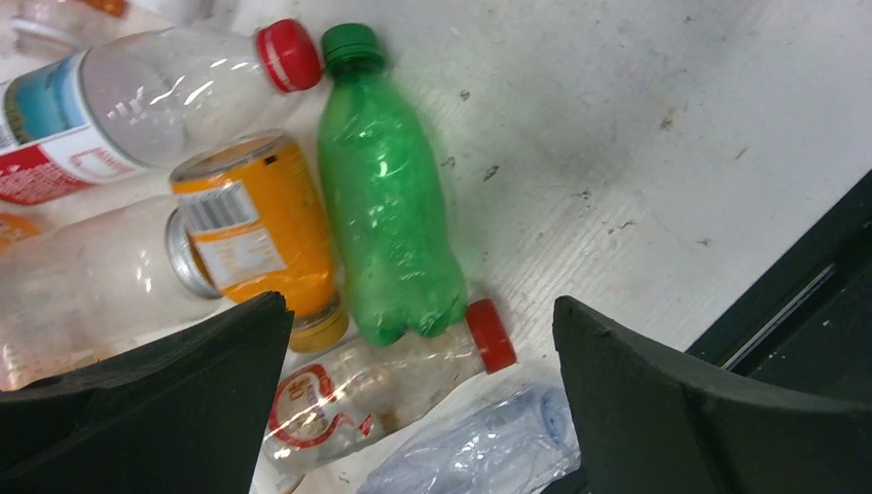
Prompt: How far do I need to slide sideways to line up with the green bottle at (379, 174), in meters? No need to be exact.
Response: 0.02 m left

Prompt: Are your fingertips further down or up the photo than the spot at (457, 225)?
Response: down

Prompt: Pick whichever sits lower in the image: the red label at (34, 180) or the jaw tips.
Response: the jaw tips

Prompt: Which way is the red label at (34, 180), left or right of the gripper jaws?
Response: left

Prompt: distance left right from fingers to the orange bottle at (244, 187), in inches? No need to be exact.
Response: 3 in left

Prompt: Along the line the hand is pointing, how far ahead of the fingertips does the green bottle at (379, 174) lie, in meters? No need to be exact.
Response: 0.08 m

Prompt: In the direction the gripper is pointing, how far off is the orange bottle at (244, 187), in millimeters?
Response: 62 mm

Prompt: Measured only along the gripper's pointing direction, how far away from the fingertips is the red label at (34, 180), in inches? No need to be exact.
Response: 4 in

